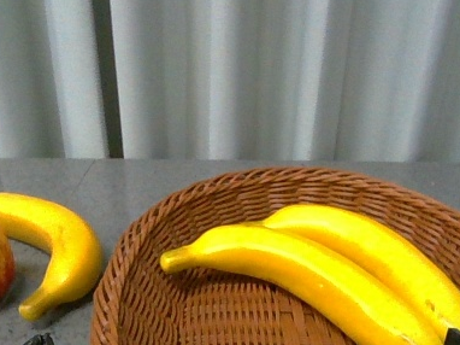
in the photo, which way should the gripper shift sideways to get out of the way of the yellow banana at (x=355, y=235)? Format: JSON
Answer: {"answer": "left"}
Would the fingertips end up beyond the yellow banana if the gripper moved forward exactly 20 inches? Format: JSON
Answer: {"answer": true}
